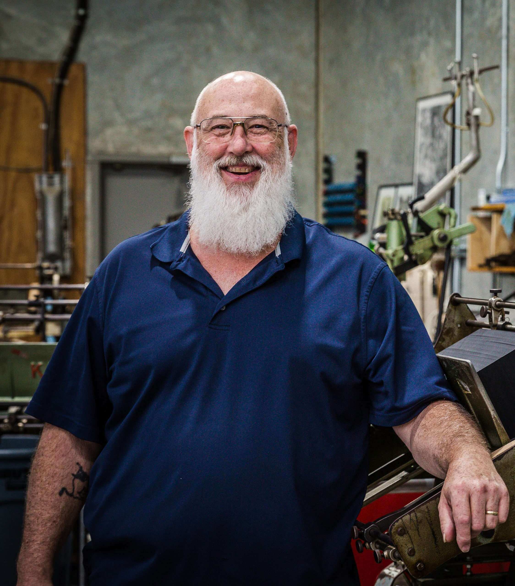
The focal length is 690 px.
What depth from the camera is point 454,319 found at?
1.53 metres

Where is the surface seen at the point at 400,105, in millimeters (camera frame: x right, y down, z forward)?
(1233, -1611, 5918)

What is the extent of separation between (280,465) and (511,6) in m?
4.02

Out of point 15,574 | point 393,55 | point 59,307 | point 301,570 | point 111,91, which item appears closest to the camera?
point 301,570

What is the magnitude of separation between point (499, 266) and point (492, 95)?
1308mm

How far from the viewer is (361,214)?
658 centimetres

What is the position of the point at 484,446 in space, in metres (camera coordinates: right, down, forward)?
(0.39, 0.27, 1.19)

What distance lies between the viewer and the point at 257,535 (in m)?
1.27

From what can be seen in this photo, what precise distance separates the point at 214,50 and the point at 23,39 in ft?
6.24

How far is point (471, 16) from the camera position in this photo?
15.7 feet

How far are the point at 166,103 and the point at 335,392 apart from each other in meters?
6.31

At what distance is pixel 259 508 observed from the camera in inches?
50.0

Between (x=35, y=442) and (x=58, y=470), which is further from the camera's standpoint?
(x=35, y=442)

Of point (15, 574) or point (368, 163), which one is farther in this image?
point (368, 163)

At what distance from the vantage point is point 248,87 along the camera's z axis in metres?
1.50

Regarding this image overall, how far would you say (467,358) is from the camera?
54.2 inches

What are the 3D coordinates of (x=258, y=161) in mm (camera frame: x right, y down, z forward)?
(3, -294, 1538)

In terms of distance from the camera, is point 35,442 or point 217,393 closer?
point 217,393

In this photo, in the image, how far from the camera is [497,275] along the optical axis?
170 inches

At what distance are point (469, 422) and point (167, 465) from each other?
22.3 inches

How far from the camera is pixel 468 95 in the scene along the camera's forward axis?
11.9ft

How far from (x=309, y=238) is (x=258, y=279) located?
0.17 metres

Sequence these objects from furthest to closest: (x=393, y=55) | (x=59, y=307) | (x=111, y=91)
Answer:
(x=111, y=91)
(x=393, y=55)
(x=59, y=307)
